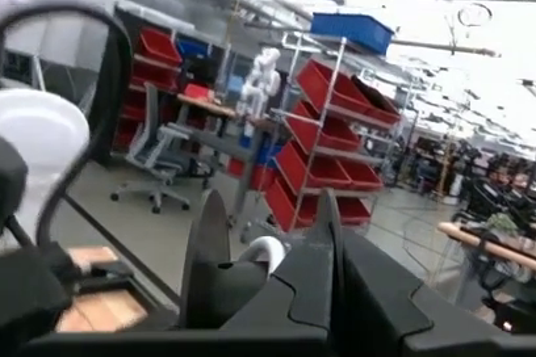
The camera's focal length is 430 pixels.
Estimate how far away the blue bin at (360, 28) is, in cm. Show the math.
True span ≈ 61.3 cm
Edges: (314, 15), (390, 41)
Apparent span = sqrt((390 - 314)^2 + (41 - 15)^2) = 80 px
Distance from the camera = focal length * true span / apparent span = 430 * 61.3 / 80 = 329.5 cm
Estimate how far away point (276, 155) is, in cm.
347.8
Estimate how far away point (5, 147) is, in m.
0.224
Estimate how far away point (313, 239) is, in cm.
9.5
